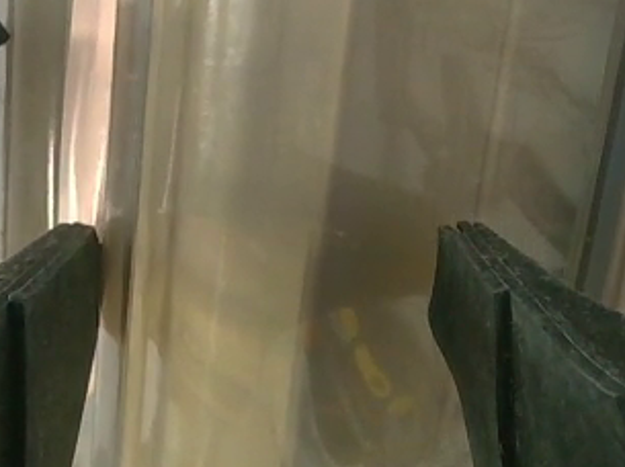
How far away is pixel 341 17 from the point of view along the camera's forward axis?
12.4 centimetres

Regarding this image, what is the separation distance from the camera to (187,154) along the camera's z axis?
0.125 m

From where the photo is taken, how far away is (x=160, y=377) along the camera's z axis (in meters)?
0.139

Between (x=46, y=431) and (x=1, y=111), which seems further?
(x=1, y=111)

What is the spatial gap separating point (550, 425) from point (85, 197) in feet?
0.334

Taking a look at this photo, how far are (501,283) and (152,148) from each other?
0.058m

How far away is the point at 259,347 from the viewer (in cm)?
13.5

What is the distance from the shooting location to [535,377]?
0.304 ft

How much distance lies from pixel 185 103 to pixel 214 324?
3.6cm

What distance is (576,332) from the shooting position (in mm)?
93

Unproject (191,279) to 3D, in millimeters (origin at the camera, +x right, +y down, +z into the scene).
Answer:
(-19, 7, 130)

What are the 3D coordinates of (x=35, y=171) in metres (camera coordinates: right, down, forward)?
(-0.063, -0.014, 0.182)

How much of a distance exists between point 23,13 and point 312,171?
0.283 feet

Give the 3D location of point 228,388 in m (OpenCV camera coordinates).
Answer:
(-0.014, 0.025, 0.137)

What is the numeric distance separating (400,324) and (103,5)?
80 millimetres

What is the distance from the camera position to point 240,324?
13.3 centimetres

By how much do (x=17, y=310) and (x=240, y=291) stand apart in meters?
0.037

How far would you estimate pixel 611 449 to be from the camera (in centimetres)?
7.1

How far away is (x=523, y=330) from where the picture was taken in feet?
0.322
